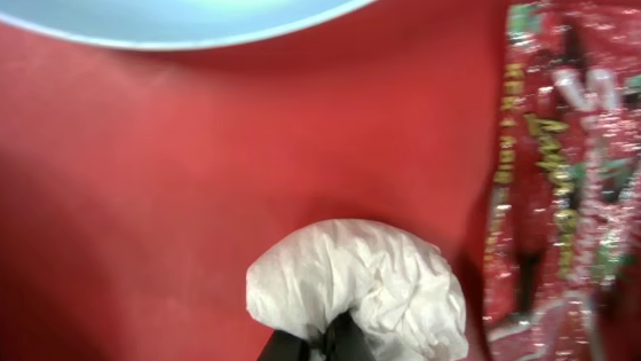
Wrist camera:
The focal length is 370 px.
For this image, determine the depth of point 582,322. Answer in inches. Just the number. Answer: 3.5
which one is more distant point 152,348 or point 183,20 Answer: point 152,348
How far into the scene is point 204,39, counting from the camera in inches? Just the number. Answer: 3.2
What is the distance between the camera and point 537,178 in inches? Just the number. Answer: 3.4
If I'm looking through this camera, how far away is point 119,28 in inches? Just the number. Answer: 3.2
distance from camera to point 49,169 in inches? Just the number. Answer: 3.9
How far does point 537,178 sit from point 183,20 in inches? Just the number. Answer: 3.5
